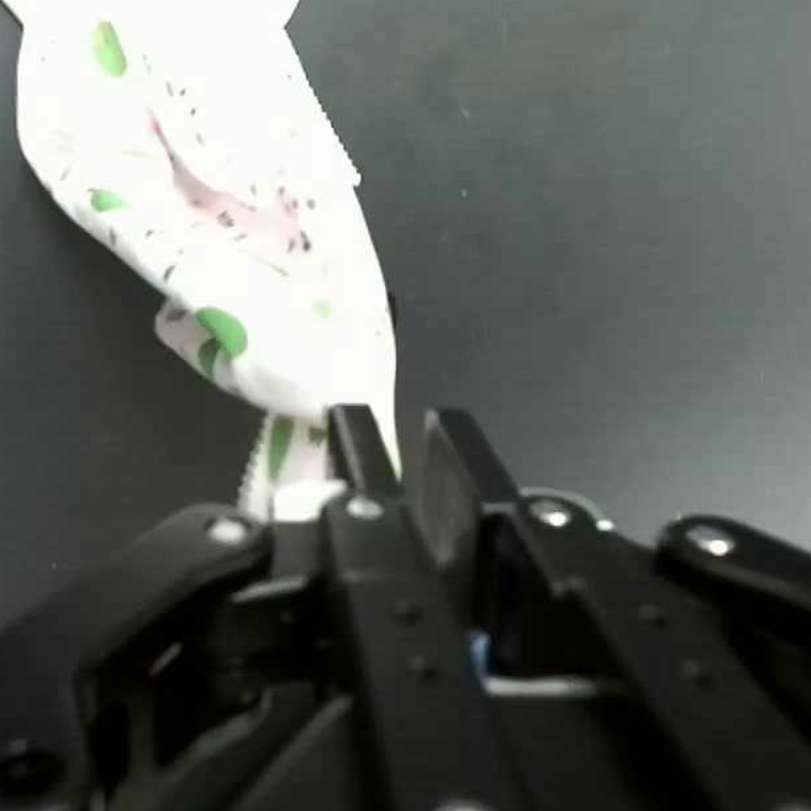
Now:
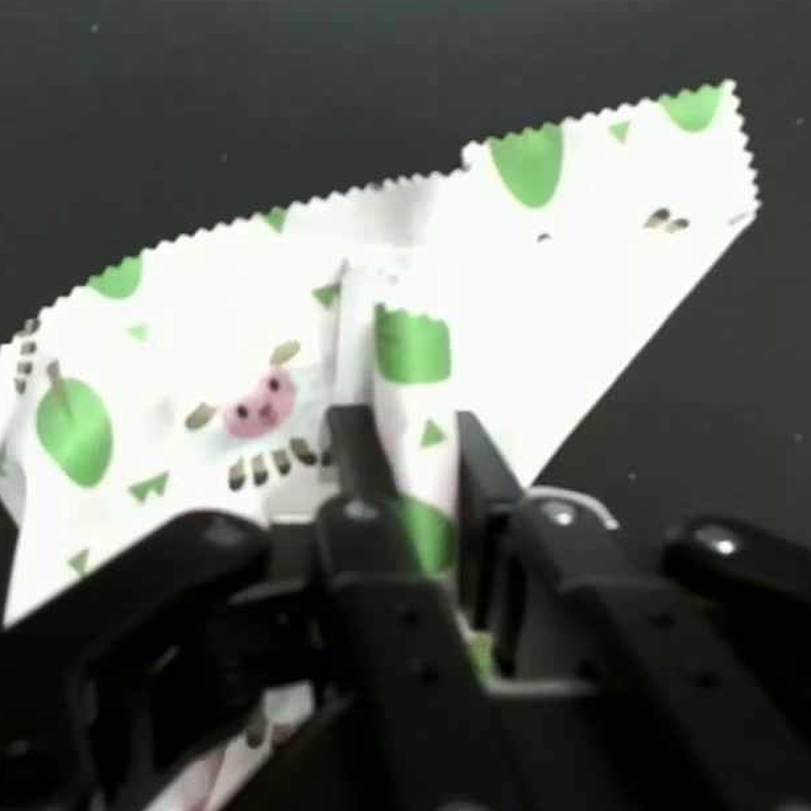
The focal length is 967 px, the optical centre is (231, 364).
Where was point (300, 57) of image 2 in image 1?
out of view
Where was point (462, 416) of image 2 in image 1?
moved
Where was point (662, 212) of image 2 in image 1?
out of view
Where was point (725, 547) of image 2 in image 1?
on the gripper
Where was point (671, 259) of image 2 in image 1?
out of view
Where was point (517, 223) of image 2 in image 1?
out of view
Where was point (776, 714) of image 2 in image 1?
on the gripper
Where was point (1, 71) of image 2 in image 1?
out of view
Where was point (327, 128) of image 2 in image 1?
out of view
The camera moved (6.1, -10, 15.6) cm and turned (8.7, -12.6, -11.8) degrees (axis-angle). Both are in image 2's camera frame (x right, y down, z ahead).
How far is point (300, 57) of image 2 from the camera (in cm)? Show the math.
In image 1: out of view, so can't triangulate
Depth by eye ≈ 17.0 cm
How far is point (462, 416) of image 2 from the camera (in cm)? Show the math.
In image 1: it moved, so can't triangulate
Depth by eye ≈ 16.2 cm
